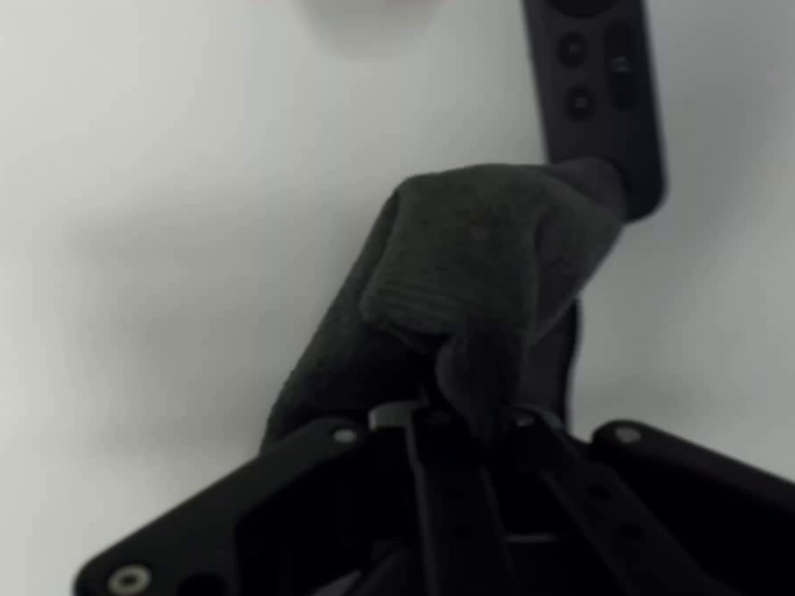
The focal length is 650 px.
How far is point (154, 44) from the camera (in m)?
0.222
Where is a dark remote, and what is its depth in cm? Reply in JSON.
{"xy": [607, 96], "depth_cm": 24.5}
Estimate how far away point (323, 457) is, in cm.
11.3
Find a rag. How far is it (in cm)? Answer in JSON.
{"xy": [466, 246], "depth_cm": 13.4}
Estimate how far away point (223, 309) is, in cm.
24.0
